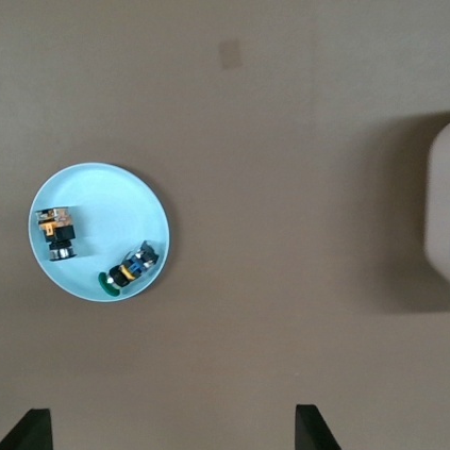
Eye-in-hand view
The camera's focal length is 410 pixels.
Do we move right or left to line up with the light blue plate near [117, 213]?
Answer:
left
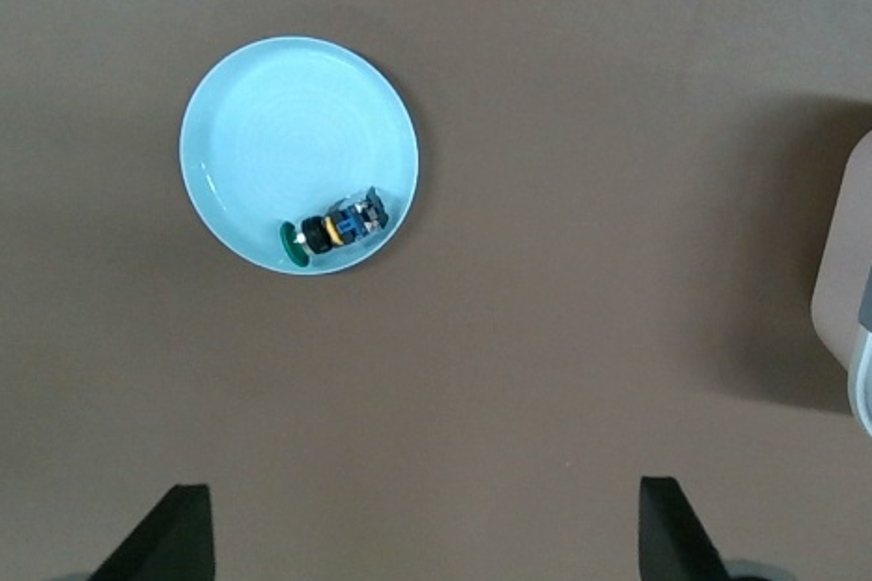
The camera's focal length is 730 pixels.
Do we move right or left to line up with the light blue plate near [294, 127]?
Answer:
left
